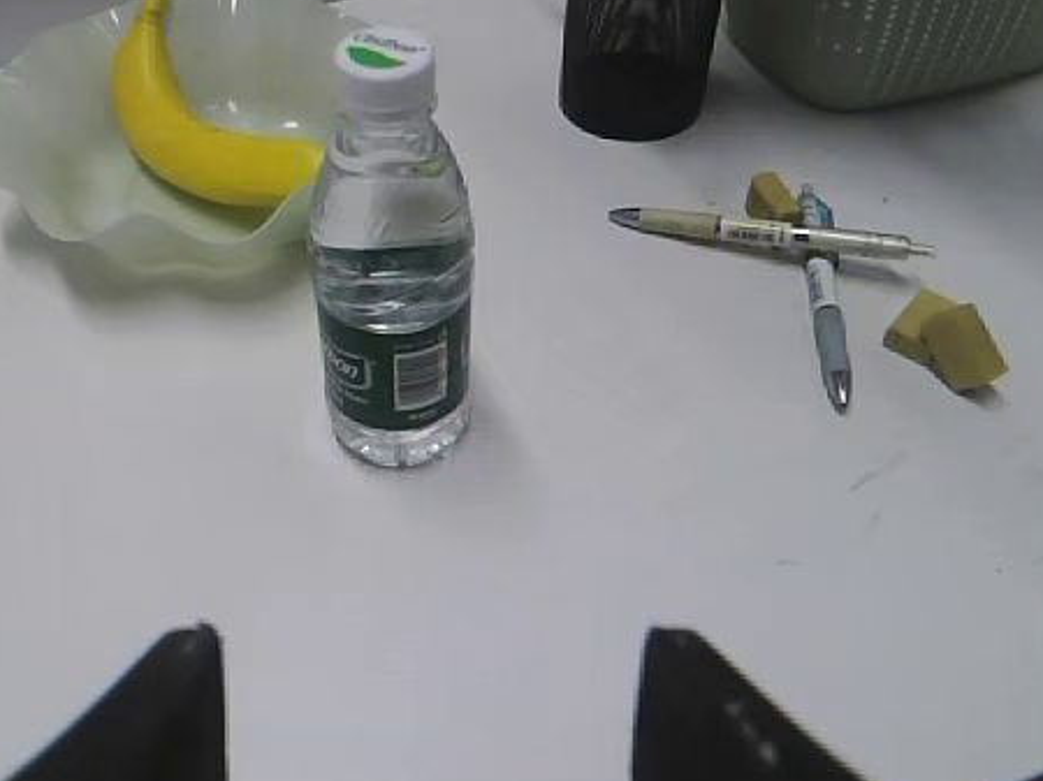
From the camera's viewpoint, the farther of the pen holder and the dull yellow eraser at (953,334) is the pen holder.
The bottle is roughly 2.2 inches across.
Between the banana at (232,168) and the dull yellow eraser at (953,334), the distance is 12.6 inches.
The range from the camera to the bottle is 14.6 inches.
